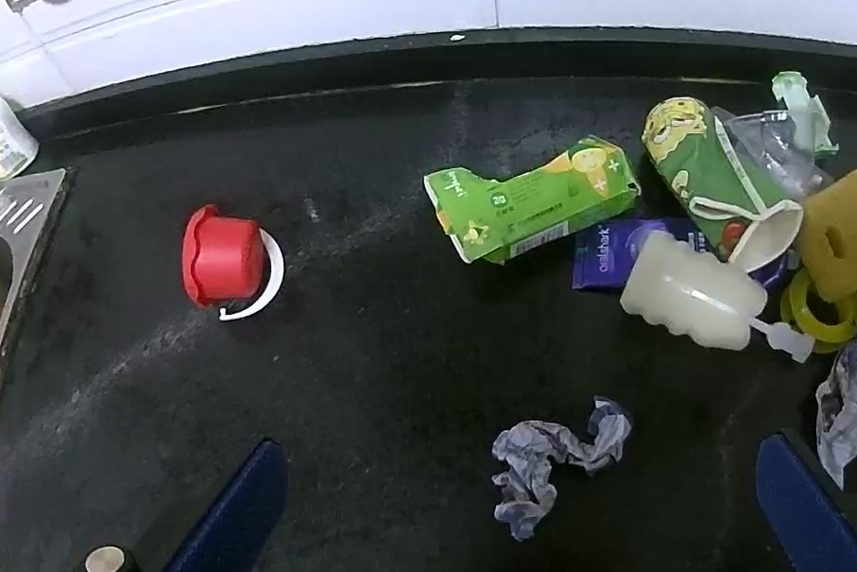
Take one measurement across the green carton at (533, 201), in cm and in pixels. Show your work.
Actual size: about 12.7 cm
Opposite edges: (441, 223), (634, 179)
Size in pixels = sqrt((634 - 441)^2 + (223 - 179)^2) = 198 px
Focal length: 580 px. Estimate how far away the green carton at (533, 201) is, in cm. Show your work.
Depth = focal length * actual size / size in pixels = 580 * 12.7 / 198 = 37.2 cm
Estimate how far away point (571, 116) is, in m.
0.438
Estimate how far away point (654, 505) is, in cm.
29.9
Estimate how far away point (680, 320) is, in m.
0.326
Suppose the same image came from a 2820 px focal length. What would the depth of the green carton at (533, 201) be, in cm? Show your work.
Depth = focal length * actual size / size in pixels = 2820 * 12.7 / 198 = 180.9 cm
